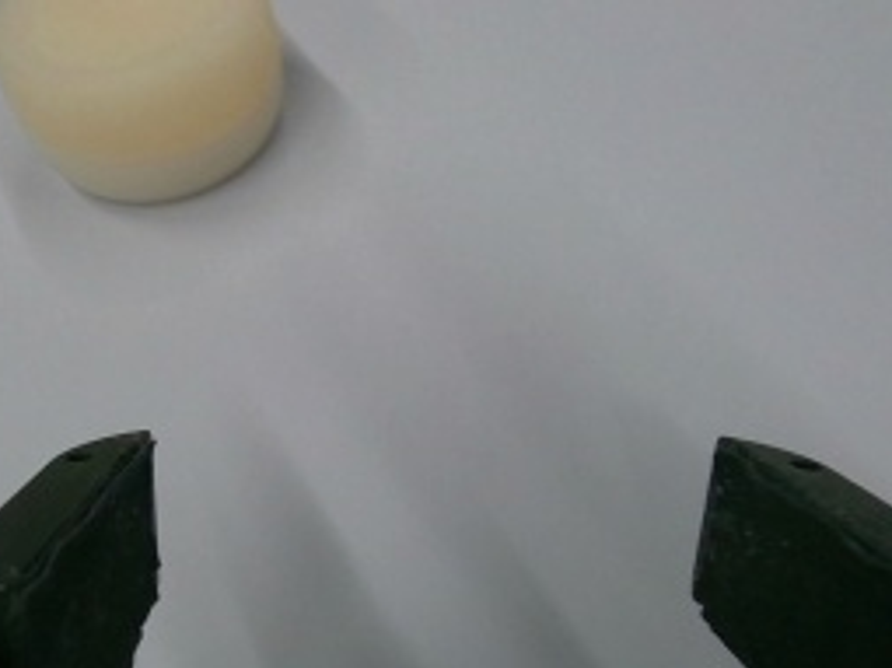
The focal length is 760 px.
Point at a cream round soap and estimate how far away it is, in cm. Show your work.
Pixel: (138, 78)
Opposite edges: (8, 101), (278, 101)
Size in the image = 278 - 8 = 270 px
Physical size: about 5.9 cm
Distance from the camera = focal length * physical size / size in the image = 760 * 5.9 / 270 = 16.6 cm
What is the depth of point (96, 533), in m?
0.08
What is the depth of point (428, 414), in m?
0.15
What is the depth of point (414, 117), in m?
0.19
